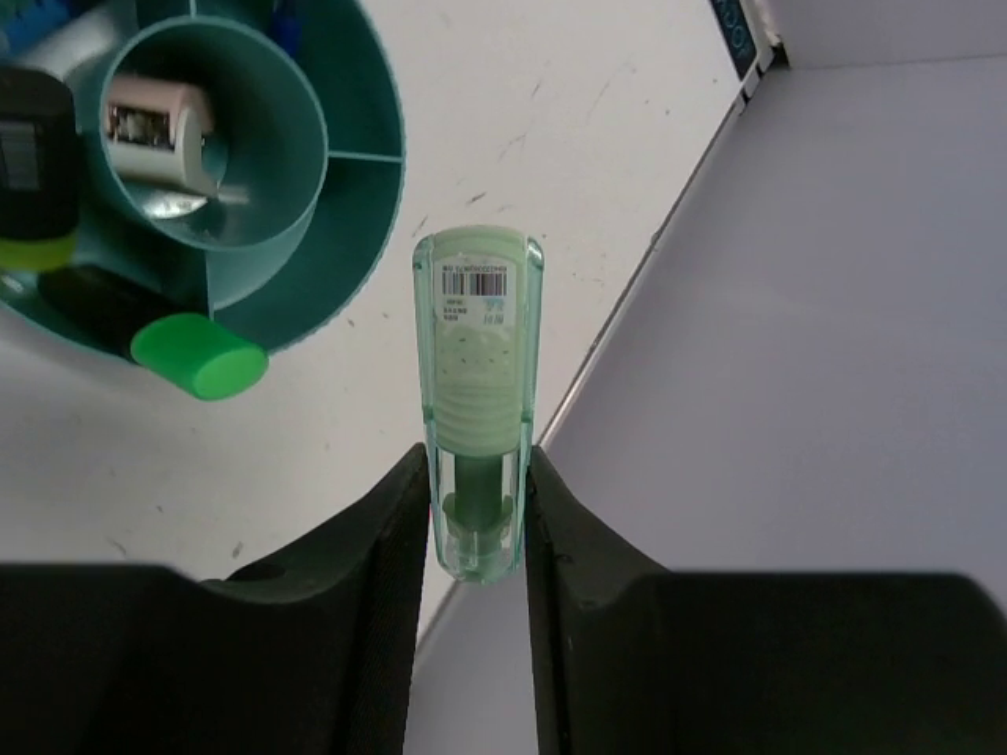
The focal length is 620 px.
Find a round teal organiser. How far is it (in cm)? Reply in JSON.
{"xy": [268, 258], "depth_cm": 27.8}
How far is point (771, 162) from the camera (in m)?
0.55
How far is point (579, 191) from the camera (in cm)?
43.7
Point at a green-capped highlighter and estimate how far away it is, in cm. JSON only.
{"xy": [477, 276], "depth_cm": 12.2}
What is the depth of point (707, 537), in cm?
43.7
